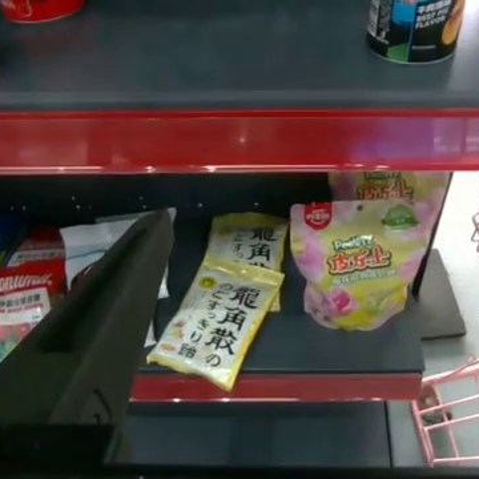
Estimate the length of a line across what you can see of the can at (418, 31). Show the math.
Physical size ≈ 5.9 cm
Opposite edges: (367, 31), (458, 31)
Size in the image = 458 - 367 = 91 px
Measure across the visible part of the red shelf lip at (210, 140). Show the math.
Physical size ≈ 3.8 cm
Opposite edges: (210, 111), (211, 171)
Size in the image = √((211 - 210)² + (171 - 111)²) = 60 px
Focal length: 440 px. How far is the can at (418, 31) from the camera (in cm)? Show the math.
Depth = focal length · physical size / size in the image = 440 · 5.9 / 91 = 28.5 cm
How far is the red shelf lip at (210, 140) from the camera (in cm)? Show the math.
Depth = focal length · physical size / size in the image = 440 · 3.8 / 60 = 27.9 cm
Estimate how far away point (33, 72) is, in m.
0.30
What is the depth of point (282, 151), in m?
0.28
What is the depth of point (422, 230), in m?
0.53
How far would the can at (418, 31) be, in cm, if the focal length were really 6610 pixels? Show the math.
Depth = focal length · physical size / size in the image = 6610 · 5.9 / 91 = 428.6 cm
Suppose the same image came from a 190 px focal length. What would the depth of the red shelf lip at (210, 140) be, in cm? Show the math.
Depth = focal length · physical size / size in the image = 190 · 3.8 / 60 = 12.0 cm
